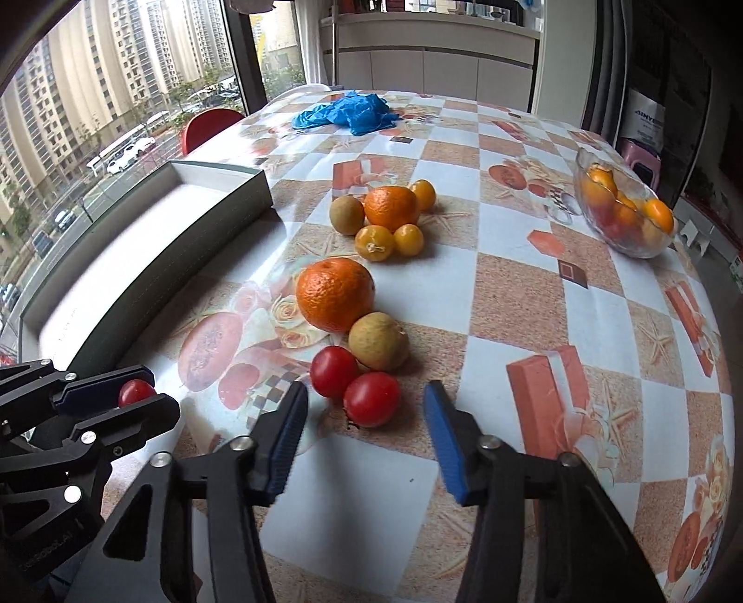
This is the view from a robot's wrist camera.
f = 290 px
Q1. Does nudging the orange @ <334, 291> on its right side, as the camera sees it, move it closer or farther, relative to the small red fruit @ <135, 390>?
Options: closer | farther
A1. closer

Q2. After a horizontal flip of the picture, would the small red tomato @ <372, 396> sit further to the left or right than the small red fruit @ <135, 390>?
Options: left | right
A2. left

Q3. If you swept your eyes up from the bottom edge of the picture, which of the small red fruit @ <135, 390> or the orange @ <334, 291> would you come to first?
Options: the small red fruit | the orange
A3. the small red fruit

